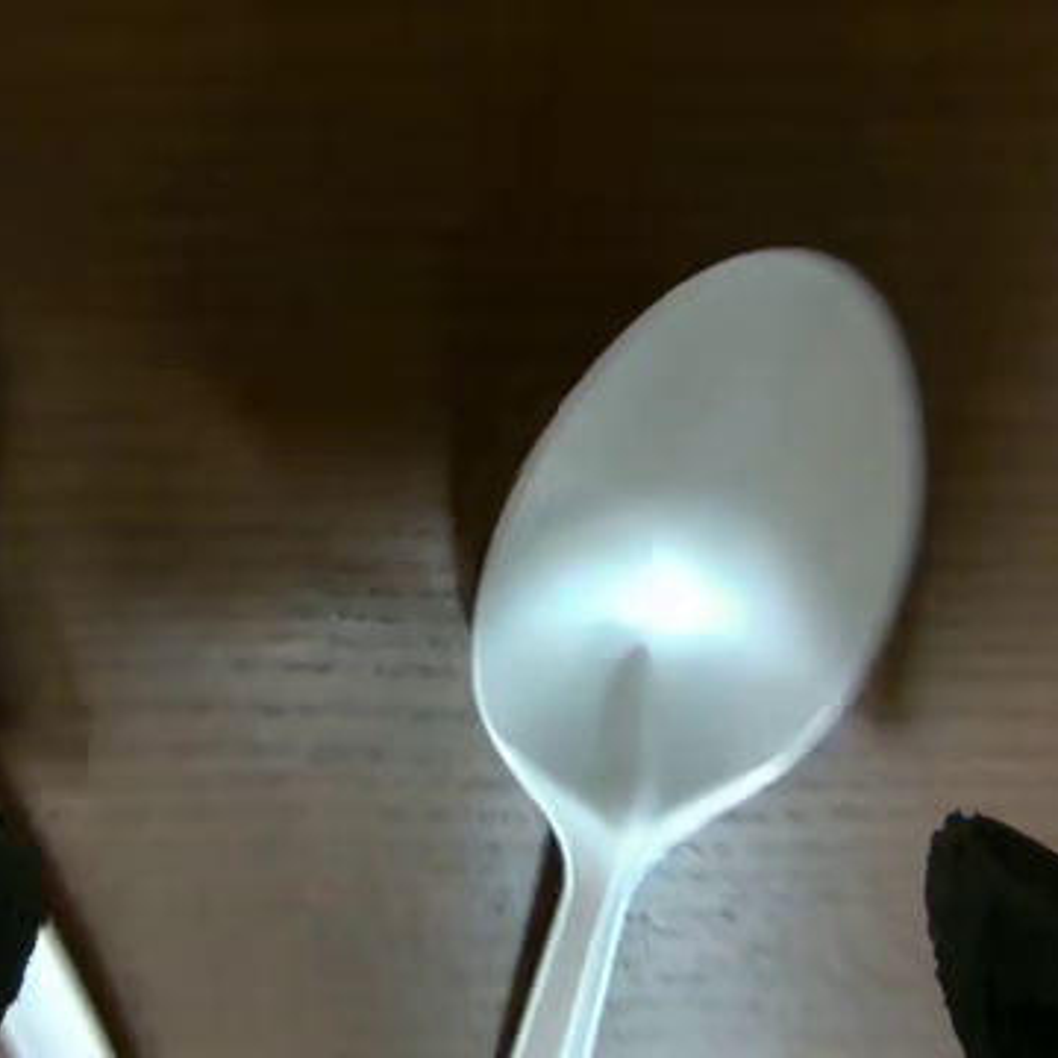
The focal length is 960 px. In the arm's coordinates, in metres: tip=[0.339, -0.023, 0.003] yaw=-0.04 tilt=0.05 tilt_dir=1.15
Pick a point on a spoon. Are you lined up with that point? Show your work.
Spoon: at (700, 559)
Spot straight below the gripper: (460, 776)
Offset right in the picture ≈ 0.022 m
Offset up in the picture ≈ 0.031 m
Picture right, in the arm's axes = (cos(yaw), sin(yaw)) = (cos(-0.04), sin(-0.04)) = (0.999, -0.040)
Picture up, in the arm's axes = (-sin(yaw), cos(yaw)) = (0.040, 0.999)
Move = offset right × picture right + offset up × picture up = 0.022 × (0.999, -0.040) + 0.031 × (0.040, 0.999) = (0.023, 0.030) m
Goal = tip + move = (0.339, -0.023) + (0.023, 0.030) = (0.362, 0.007) m
Distance to move = √(0.023² + 0.030²) = 0.038 m
Lined up (within 0.02 m)? 0.038 ≥ 0.02, so no
